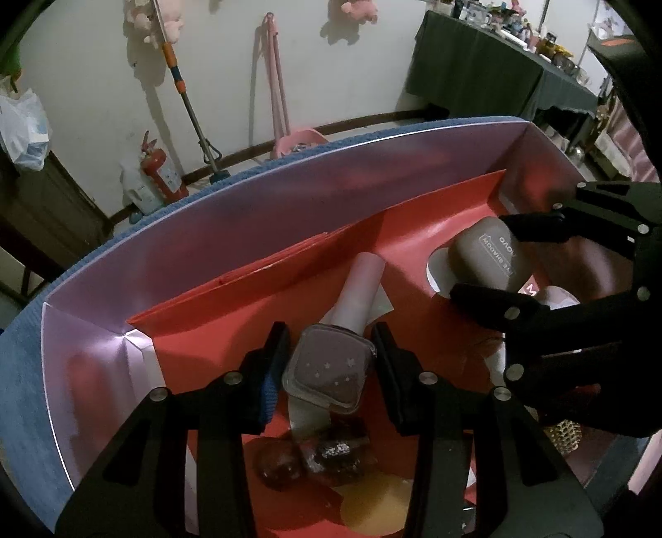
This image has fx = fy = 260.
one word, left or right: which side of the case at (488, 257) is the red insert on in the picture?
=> Left
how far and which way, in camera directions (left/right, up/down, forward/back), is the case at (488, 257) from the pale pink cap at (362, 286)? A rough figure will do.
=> Right 7 centimeters, up 1 centimeter, back 0 centimeters
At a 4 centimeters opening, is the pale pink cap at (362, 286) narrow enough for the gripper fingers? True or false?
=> True
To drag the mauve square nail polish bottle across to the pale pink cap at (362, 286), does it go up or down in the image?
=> Up
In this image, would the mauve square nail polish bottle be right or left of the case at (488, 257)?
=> Left
